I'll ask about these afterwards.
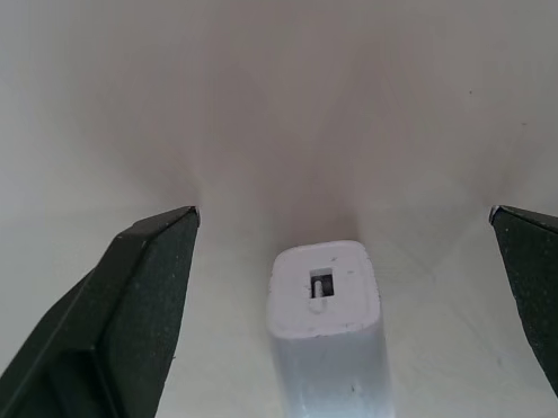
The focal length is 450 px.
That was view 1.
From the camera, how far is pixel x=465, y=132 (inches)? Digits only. 3.9
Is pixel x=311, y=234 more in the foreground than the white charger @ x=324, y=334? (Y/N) N
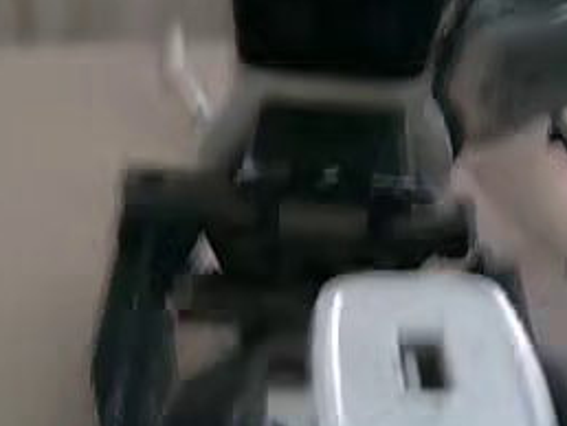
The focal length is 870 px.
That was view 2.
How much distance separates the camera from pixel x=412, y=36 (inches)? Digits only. 6.9
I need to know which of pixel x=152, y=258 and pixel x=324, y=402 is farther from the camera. pixel x=152, y=258
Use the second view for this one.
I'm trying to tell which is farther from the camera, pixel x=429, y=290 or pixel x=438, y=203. pixel x=438, y=203
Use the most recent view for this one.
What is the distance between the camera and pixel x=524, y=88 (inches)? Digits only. 11.6
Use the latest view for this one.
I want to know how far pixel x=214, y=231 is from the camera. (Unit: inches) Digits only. 7.2
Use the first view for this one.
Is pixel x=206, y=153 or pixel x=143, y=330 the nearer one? pixel x=143, y=330
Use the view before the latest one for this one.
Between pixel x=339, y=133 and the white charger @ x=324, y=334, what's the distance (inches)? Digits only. 1.7
